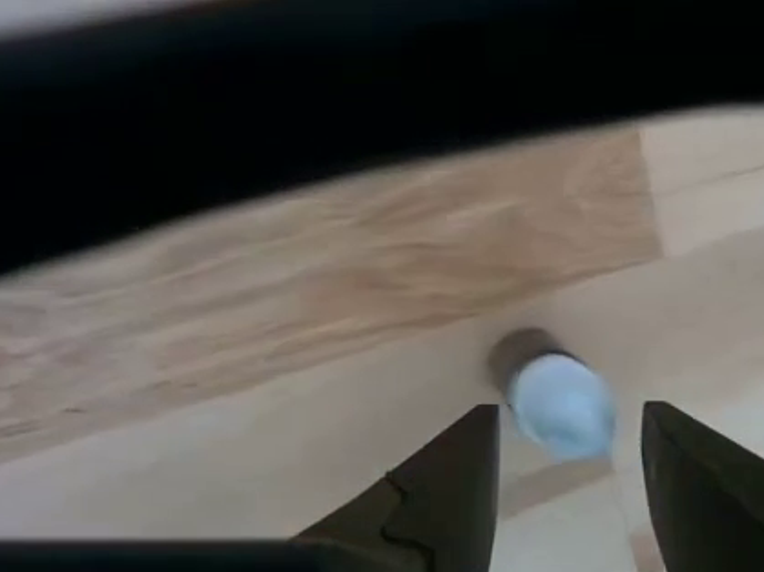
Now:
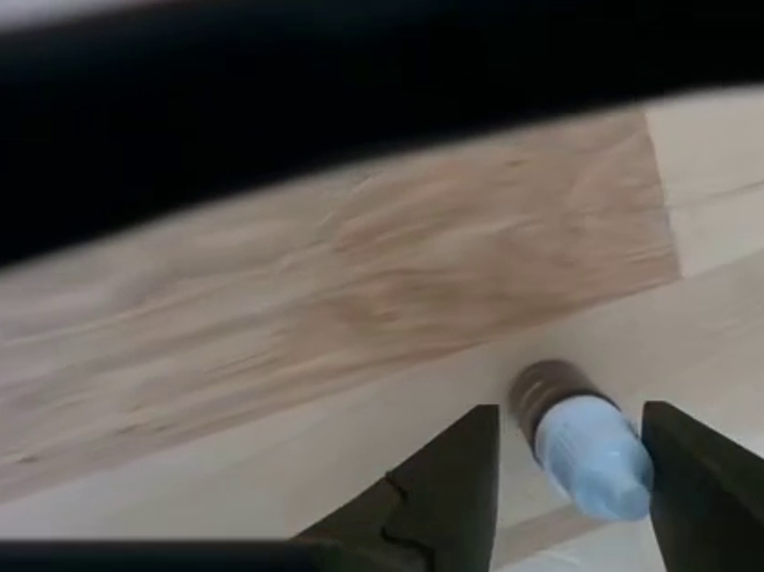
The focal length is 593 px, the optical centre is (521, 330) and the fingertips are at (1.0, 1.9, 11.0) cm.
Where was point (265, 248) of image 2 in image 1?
[287, 221]
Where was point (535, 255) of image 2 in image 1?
[533, 234]
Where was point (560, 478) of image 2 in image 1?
[535, 428]
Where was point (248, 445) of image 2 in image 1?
[269, 402]
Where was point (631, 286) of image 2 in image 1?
[619, 263]
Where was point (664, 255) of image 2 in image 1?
[648, 236]
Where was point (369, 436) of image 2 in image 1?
[377, 395]
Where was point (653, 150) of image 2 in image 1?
[640, 143]
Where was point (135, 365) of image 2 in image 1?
[171, 325]
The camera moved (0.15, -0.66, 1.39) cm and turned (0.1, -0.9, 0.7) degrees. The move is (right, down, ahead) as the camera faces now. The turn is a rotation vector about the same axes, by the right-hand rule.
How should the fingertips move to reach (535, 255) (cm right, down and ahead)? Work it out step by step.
In image 1: (533, 234)
Lens distortion: small
Without the rotation = (533, 234) rotated by (-0.1, 0.9, -0.7) degrees = (541, 235)
Parallax in y = 235 - 255 = -20 px
Pixels from centre = 235 - 330 = -95 px
Depth = (focal length * move down - pixels from centre * move ahead) / parallax = (593 * (-0.66) - (-95) * 1.39) / (-20) = (-391.38 - (-132.05)) / (-20) = -259.33 / (-20) = 13.0 cm
Right of the camera = (x - centre x) * depth / focal length = (535 - 521) * 13.0 / 593 = 0.3 cm
Down from the camera = (y - centre y) * depth / focal length = (255 - 330) * 13.0 / 593 = -1.6 cm
Offset = (right, down, depth) - fingertips = (0.3, -1.6, 13.0) - (1.0, 1.9, 11.0) = (-0.7, -3.5, 2.0) cm
Would closing now pinch that exact spot? no
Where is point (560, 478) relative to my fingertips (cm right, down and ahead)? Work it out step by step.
In image 1: (535, 428)
Lens distortion: small
Without the rotation = (535, 428) rotated by (-0.1, 0.9, -0.7) degrees = (546, 429)
Parallax in y = 429 - 478 = -49 px
Pixels from centre = 429 - 330 = 99 px
Depth = (focal length * move down - pixels from centre * move ahead) / parallax = (593 * (-0.66) - 99 * 1.39) / (-49) = (-391.38 - 137.61) / (-49) = -528.99 / (-49) = 10.8 cm
Right of the camera = (x - centre x) * depth / focal length = (560 - 521) * 10.8 / 593 = 0.7 cm
Down from the camera = (y - centre y) * depth / focal length = (478 - 330) * 10.8 / 593 = 2.7 cm
Offset = (right, down, depth) - fingertips = (0.7, 2.7, 10.8) - (1.0, 1.9, 11.0) = (-0.3, 0.8, -0.2) cm
Would closing now pinch that exact spot? yes
